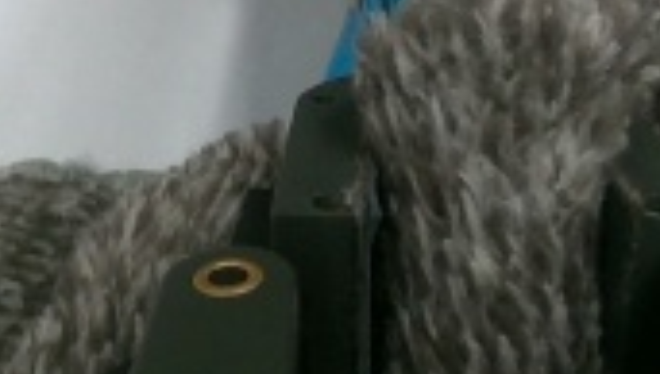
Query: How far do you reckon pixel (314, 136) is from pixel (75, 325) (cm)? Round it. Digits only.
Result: 3
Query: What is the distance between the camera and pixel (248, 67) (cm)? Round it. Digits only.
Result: 16
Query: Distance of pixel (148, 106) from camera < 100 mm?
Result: No
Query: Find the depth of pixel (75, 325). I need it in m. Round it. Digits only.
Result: 0.10
